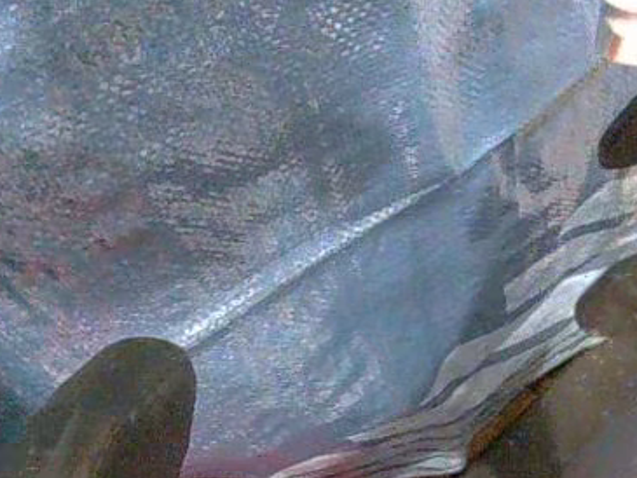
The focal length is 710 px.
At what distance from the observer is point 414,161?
0.286 meters

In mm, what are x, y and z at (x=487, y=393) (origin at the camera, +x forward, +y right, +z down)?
(552, 136, 124)

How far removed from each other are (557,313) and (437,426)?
12.8 cm

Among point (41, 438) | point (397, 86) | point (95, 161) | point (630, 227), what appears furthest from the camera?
point (630, 227)

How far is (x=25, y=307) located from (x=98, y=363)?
0.149 metres

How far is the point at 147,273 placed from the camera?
0.239 meters

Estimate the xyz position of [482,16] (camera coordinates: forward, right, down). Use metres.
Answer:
(0.260, 0.060, -0.081)

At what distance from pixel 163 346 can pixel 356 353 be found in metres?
0.269

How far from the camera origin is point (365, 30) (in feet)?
0.750

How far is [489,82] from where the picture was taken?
28.6cm

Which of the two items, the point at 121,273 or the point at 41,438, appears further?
the point at 121,273

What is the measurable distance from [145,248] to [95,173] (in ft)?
0.117

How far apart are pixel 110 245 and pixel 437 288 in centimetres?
19.0

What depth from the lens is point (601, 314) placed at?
0.954 feet

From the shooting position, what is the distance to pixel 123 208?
0.217 meters

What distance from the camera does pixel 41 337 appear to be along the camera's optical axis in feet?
0.758

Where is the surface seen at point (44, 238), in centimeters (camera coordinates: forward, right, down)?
(20.8, -7.9, 0.0)

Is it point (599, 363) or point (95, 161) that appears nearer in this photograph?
point (95, 161)

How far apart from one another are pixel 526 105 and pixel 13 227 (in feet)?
0.711

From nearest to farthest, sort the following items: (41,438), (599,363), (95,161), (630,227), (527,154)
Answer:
(41,438)
(95,161)
(527,154)
(630,227)
(599,363)

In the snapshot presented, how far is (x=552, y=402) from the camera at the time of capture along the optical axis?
29.37 inches

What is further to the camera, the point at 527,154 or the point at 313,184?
the point at 527,154

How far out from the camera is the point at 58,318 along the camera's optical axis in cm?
23.0
